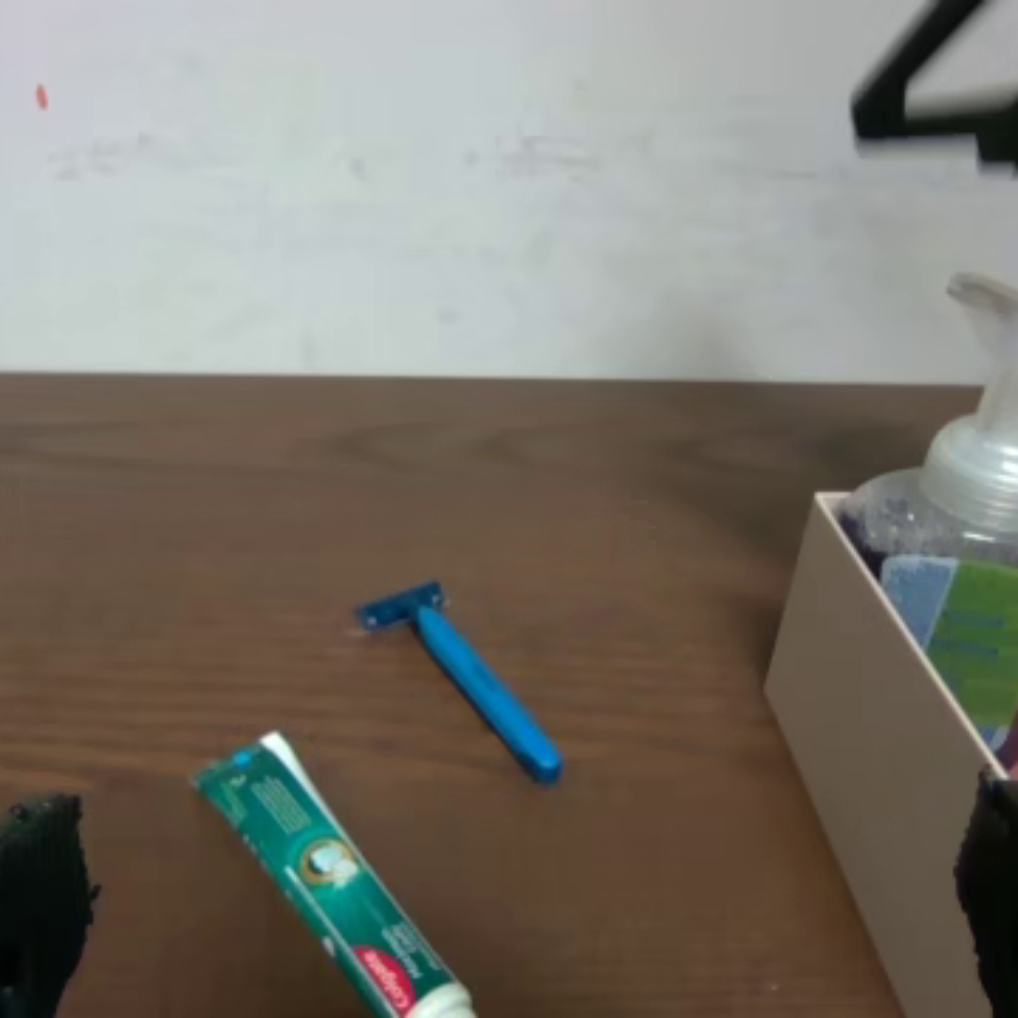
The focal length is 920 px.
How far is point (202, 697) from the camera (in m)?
0.352
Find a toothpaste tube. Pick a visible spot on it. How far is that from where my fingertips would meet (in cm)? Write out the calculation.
Where the fingertips would meet: at (495, 835), depth ≈ 9.5 cm
Toothpaste tube: at (258, 790), depth ≈ 29.8 cm
Ahead = object depth - fingertip depth = 29.8 - 9.5 = 20.3 cm
Right of the fingertips ≈ -7.9 cm
Down from the fingertips ≈ 5.7 cm
Straight-line distance = sqrt(ahead^2 + right^2 + down^2) = sqrt(20.3^2 + (-7.9)^2 + 5.7^2) = 22.5 cm
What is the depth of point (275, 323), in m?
0.590
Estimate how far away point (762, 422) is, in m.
0.583
